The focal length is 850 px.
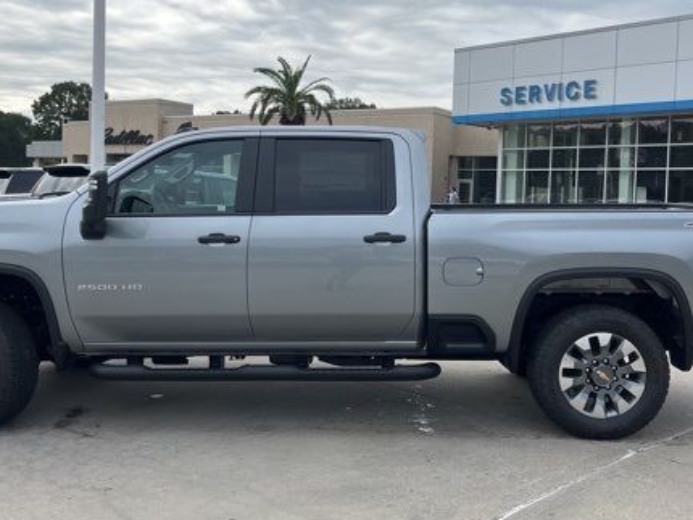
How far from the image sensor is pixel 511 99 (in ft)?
115

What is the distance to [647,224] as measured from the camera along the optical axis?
5.34 metres

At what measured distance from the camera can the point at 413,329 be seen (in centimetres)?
540

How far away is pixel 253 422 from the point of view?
5.85m

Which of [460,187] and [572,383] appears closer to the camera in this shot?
[572,383]

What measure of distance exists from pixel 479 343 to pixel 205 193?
2.00 metres

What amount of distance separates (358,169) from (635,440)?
2.50m

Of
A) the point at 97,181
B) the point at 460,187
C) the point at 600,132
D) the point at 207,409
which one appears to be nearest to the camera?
the point at 97,181

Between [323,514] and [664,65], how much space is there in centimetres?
2959

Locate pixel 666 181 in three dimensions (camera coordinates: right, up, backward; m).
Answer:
(12.05, 2.98, -32.11)

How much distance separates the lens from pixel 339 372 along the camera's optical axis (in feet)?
17.9

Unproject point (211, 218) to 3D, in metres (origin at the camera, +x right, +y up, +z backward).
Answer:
(-0.85, 0.27, -5.35)

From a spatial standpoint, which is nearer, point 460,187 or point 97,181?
point 97,181

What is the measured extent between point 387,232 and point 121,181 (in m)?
1.75

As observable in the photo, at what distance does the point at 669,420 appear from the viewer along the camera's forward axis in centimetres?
604

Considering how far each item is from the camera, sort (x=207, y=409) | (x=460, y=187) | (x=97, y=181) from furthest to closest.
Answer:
(x=460, y=187)
(x=207, y=409)
(x=97, y=181)

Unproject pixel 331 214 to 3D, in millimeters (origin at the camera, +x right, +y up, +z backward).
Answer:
(-97, 287, -5376)

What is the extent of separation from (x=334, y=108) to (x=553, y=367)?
5114 cm

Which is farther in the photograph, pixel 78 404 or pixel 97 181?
pixel 78 404

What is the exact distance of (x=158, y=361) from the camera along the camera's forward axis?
5.68 m

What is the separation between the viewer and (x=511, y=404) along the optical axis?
21.0 ft

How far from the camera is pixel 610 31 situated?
104 ft

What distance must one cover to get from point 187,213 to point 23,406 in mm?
1684
